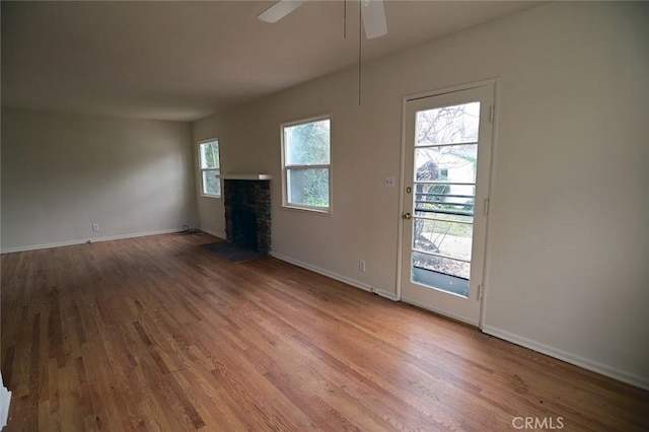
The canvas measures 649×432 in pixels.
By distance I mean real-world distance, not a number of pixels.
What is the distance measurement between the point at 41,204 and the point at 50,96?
7.30ft

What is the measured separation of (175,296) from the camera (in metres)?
3.46

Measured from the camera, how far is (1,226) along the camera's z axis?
17.4 feet

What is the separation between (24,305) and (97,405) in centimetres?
225

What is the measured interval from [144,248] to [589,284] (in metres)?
6.10

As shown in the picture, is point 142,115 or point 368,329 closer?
point 368,329

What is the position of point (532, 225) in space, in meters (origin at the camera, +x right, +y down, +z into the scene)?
(1.53, 0.07, 2.30)

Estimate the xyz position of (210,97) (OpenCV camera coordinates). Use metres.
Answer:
(-1.71, -1.78, 4.70)

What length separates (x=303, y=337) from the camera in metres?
2.59

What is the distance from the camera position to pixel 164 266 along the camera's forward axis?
15.0 ft

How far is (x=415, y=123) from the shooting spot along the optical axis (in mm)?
2902

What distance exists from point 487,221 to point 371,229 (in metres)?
1.20

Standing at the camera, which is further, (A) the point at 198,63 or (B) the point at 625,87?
(A) the point at 198,63

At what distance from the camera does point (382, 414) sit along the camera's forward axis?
5.76ft

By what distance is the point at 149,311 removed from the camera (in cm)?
308

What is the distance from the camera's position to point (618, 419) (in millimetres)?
1700

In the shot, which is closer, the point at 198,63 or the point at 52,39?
the point at 52,39

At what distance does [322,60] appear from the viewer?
3.18m

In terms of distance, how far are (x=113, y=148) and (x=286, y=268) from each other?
14.9 feet

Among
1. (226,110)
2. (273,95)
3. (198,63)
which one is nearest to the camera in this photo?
(198,63)

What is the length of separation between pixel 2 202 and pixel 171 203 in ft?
8.71

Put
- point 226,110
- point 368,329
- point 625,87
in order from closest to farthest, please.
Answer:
point 625,87
point 368,329
point 226,110

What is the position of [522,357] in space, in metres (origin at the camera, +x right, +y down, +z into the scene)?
(1.44, 1.03, 2.27)
